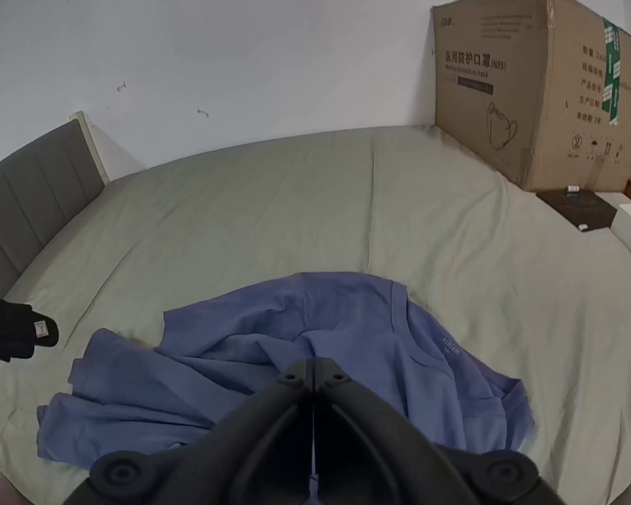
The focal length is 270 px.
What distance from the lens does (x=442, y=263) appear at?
378 mm

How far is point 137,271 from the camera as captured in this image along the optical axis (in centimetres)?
45.1

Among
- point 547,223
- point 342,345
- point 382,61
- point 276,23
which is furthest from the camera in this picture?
point 382,61

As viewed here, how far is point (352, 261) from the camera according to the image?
1.328 ft

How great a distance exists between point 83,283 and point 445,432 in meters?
0.665

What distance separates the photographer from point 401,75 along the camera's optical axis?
0.872 m

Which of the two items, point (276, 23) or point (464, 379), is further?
point (276, 23)

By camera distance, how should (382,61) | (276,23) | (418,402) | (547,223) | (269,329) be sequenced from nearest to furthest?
(418,402), (269,329), (547,223), (276,23), (382,61)

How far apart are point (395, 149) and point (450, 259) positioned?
49.1 cm

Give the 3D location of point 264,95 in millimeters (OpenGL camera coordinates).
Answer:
(-190, 586, -907)

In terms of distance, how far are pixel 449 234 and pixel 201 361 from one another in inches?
16.23

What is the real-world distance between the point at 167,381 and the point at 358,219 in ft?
1.289

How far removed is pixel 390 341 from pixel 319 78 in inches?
37.62

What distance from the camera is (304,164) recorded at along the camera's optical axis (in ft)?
2.393

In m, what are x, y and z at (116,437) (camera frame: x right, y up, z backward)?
(-0.207, -0.196, -0.193)

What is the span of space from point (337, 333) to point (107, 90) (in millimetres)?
1283

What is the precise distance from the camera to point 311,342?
0.275 metres

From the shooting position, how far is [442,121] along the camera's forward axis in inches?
35.76

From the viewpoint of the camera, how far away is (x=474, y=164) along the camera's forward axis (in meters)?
0.641

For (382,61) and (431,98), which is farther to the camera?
(431,98)

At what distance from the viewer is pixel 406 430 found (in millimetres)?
61

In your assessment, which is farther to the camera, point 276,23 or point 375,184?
point 276,23

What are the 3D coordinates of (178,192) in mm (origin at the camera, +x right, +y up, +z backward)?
(-399, 175, -720)
